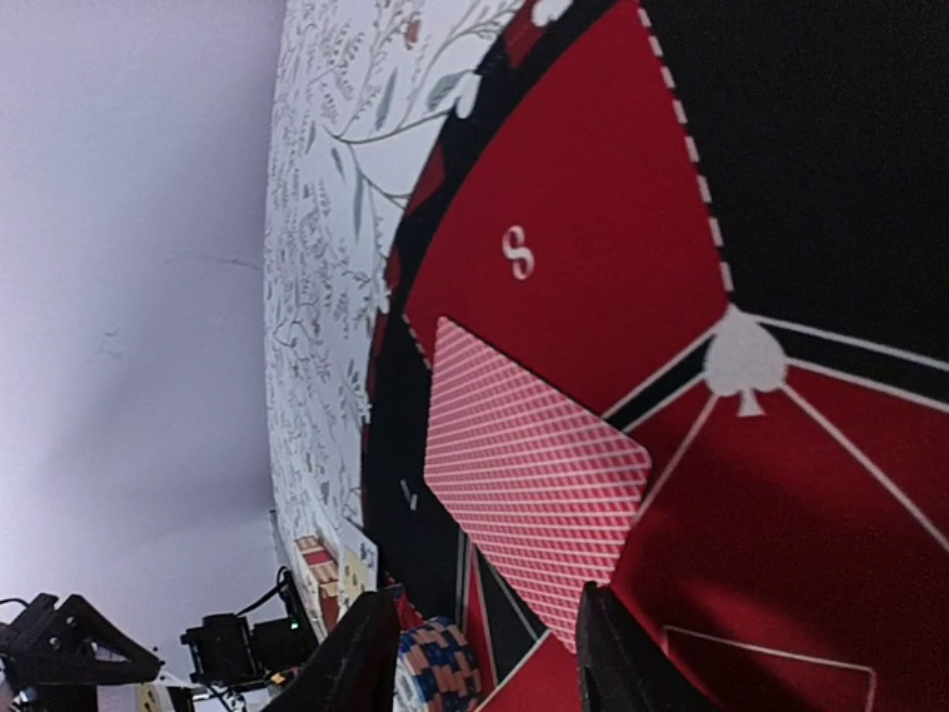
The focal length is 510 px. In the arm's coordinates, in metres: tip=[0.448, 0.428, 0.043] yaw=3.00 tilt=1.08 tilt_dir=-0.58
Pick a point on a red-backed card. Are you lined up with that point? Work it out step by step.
Red-backed card: at (541, 482)
Spot straight below the gripper: (587, 574)
Gap right in the image ~ -0.017 m
Gap up in the image ~ 0.019 m
Image right, in the arm's axes = (cos(yaw), sin(yaw)) = (cos(3.00), sin(3.00)) = (-0.990, 0.141)
Image up, in the arm's axes = (-sin(yaw), cos(yaw)) = (-0.141, -0.990)
Move = gap right * image right + gap up * image up = -0.017 * (-0.990, 0.141) + 0.019 * (-0.141, -0.990) = (0.014, -0.021) m
Target = tip + move = (0.448, 0.428) + (0.014, -0.021) = (0.462, 0.407) m
Length of the move = sqrt(0.014**2 + (-0.021)**2) = 0.025 m
Lined up (within 0.02 m)? 0.025 >= 0.02, so no
